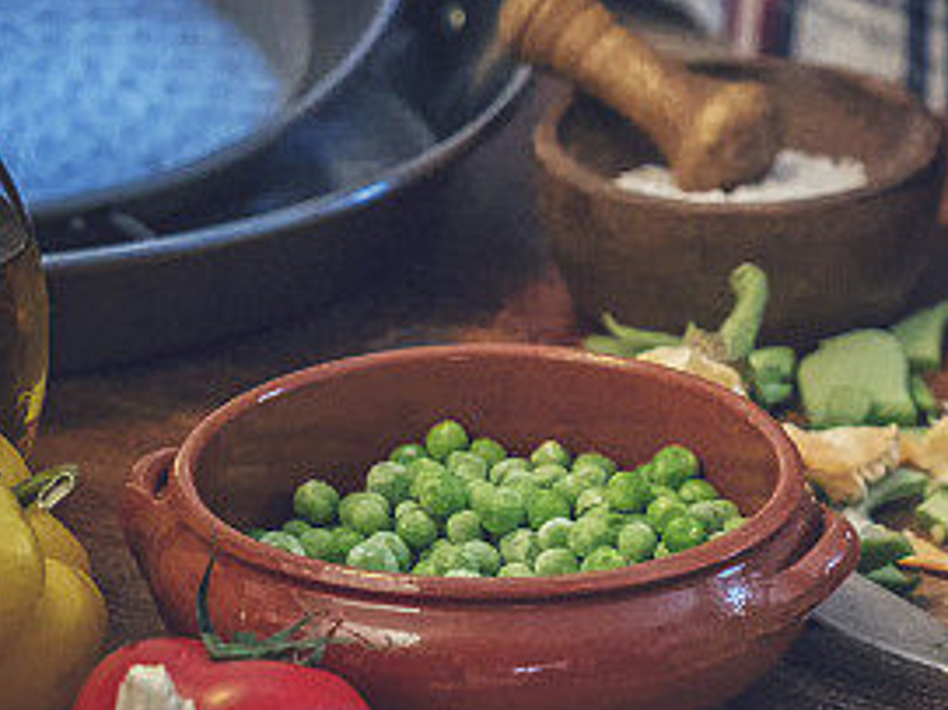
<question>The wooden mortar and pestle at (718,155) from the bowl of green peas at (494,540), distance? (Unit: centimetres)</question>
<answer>Close to 20.1 centimetres.</answer>
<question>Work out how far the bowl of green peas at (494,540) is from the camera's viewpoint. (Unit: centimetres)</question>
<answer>The depth is 98.7 centimetres.</answer>
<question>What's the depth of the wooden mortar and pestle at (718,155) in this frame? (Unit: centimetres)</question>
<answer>Looks like 115.4 centimetres.</answer>
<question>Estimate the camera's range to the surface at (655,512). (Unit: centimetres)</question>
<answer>The surface at (655,512) sits about 98.1 centimetres away.</answer>
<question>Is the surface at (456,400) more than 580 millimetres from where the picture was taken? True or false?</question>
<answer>true</answer>
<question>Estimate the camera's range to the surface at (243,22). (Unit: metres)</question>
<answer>1.181 metres.</answer>
